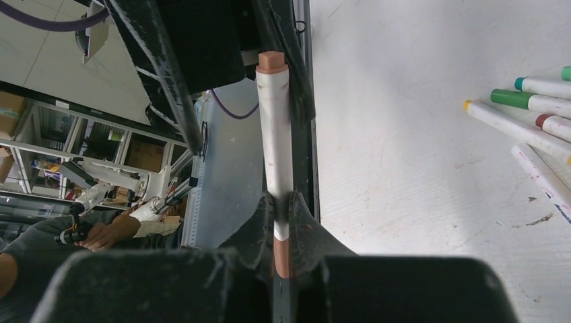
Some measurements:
Width-wise, the brown cap located at 272,65 comes in at 1 cm.
From the brown cap located at 272,65 to the green marker located at 534,102 it is 23 cm.
When the brown cap located at 272,65 and the green marker located at 534,102 are compared by camera distance, the farther is the green marker.
